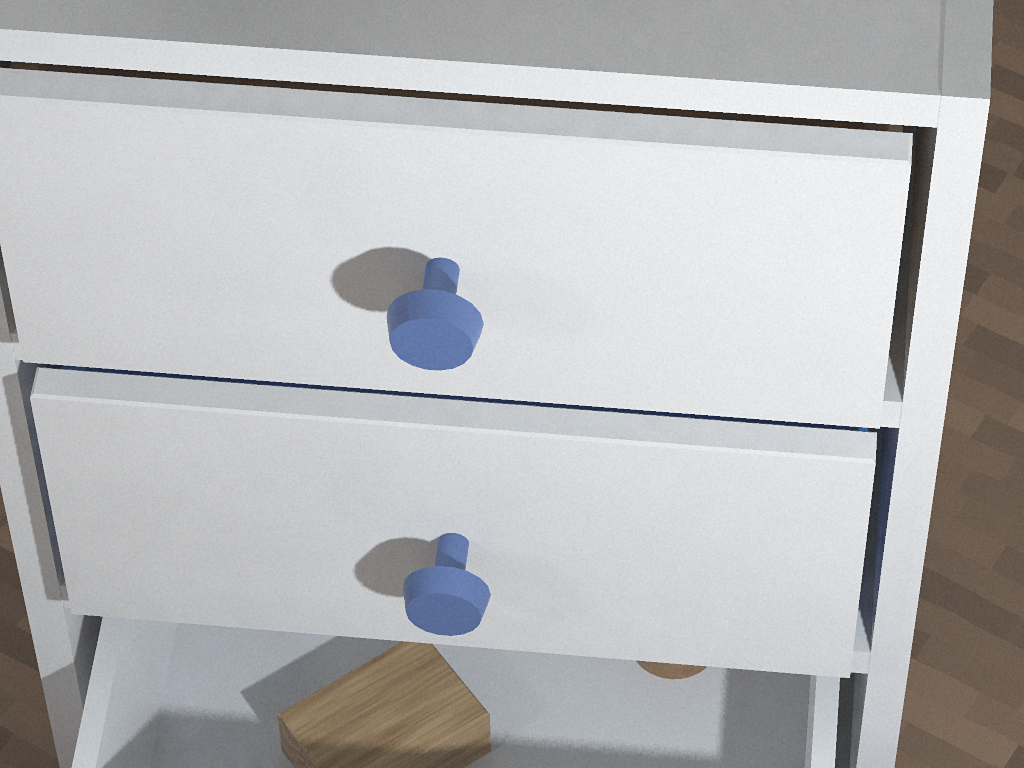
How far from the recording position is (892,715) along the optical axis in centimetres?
122.9

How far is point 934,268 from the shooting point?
3.404ft

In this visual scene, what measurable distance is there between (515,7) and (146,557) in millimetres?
268

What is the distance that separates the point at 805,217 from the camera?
100.8cm

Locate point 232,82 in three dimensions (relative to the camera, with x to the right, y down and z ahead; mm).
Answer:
(-90, -97, 1167)

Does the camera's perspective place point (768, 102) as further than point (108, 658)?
No

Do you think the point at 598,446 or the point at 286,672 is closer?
the point at 598,446

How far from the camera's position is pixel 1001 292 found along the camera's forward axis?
4.875 feet

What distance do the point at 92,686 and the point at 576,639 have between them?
0.174 meters

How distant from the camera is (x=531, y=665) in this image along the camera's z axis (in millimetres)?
1359

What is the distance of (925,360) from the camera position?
1072mm

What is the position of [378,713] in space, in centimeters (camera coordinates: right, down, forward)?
(-4.9, 12.0, 131.5)

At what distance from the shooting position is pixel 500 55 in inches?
38.99

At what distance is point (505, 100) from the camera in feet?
3.809

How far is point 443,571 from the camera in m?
1.130

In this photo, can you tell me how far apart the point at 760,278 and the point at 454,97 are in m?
0.170

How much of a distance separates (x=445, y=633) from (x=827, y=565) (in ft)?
0.402

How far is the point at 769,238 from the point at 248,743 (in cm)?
40.5

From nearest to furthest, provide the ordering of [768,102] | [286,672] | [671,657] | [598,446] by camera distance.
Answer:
[768,102] → [598,446] → [671,657] → [286,672]

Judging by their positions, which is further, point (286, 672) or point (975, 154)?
point (286, 672)

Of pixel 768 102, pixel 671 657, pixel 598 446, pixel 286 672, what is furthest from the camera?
pixel 286 672

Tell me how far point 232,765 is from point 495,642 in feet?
0.580

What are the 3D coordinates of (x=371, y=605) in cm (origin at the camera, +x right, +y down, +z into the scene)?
(-4.6, 7.3, 118.7)
